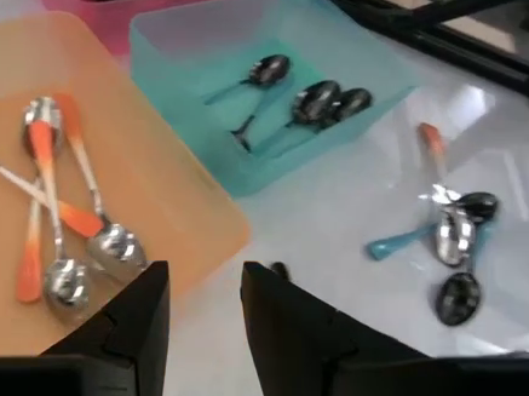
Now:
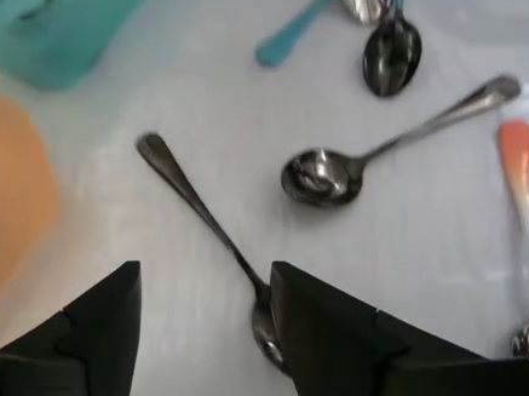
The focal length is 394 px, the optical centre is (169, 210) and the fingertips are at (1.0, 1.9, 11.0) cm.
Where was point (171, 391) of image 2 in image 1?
out of view
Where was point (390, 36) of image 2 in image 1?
[460, 285]
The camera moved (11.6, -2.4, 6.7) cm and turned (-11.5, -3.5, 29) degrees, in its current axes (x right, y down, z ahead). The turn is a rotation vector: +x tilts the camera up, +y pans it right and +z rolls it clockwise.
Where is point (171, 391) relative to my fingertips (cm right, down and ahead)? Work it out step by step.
In image 1: out of view, so can't triangulate
Estimated depth ≈ 19.2 cm
Right of the camera = (x - centre x) · depth / focal length = (171 - 169) · 19.2 / 394 = 0.1 cm
Down from the camera = (y - centre y) · depth / focal length = (391 - 210) · 19.2 / 394 = 8.8 cm
Offset = (right, down, depth) - fingertips = (0.1, 8.8, 19.2) - (1.0, 1.9, 11.0) = (-0.9, 6.9, 8.2) cm
Would closing now pinch that exact spot? no
